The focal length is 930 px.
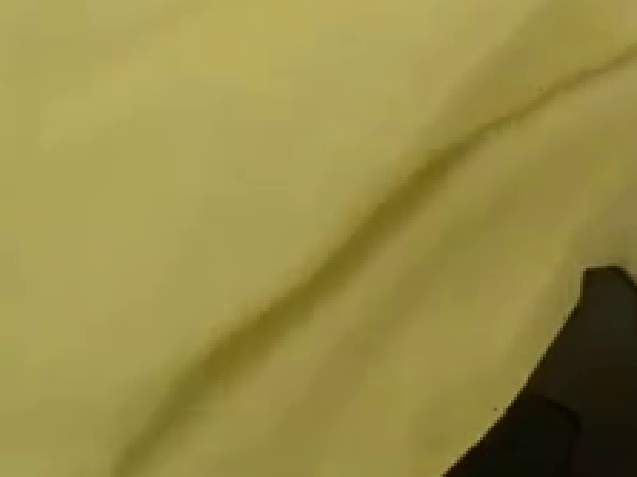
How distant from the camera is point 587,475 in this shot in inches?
2.37

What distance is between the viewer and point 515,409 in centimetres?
7.1

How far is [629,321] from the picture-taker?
0.281 ft

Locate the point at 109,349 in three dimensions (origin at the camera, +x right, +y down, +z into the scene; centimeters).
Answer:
(-4.5, 2.5, 23.0)

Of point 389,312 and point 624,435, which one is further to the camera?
point 389,312

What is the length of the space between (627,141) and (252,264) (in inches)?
4.25

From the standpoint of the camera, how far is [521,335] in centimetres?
23.7

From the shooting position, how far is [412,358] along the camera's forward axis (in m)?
0.234

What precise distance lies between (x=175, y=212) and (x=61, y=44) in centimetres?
5.1

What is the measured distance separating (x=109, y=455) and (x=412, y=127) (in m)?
0.106

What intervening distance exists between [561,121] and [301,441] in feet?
0.357

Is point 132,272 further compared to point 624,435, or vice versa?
point 132,272

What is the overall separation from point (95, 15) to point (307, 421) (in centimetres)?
11.4

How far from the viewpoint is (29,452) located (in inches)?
8.79

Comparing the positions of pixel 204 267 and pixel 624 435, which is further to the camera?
pixel 204 267

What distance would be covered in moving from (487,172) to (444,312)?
40mm

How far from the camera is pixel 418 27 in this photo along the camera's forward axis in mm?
255

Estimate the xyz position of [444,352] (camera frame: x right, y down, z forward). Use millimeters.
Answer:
(32, 29, 235)

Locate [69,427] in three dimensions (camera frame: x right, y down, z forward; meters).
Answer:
(-0.052, 0.041, 0.225)

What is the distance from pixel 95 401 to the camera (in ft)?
0.744

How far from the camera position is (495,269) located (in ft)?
0.790
